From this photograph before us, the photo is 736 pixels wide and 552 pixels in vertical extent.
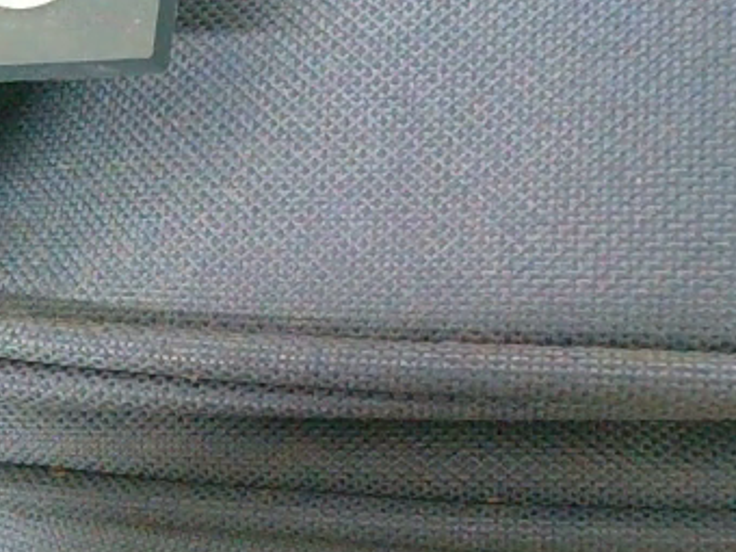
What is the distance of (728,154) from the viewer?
85 millimetres

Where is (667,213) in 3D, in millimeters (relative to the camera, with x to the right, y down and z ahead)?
(29, -6, 83)

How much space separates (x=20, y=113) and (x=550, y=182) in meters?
0.061

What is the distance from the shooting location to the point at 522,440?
0.283 feet

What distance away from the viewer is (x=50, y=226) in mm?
97

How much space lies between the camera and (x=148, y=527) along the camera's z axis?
9.3cm

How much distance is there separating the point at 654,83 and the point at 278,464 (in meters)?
0.056

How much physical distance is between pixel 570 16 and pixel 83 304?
6.0cm

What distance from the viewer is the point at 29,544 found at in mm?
95

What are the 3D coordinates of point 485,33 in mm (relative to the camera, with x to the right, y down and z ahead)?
(12, -25, 90)

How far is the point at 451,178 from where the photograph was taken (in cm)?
8.8

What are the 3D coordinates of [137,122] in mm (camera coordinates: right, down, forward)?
(-26, -17, 97)

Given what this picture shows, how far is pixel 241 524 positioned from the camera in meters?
0.091

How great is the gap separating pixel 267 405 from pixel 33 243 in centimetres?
3.4

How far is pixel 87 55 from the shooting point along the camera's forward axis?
0.085 m

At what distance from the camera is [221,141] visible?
0.308 feet

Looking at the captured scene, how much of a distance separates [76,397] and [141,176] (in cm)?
2.5
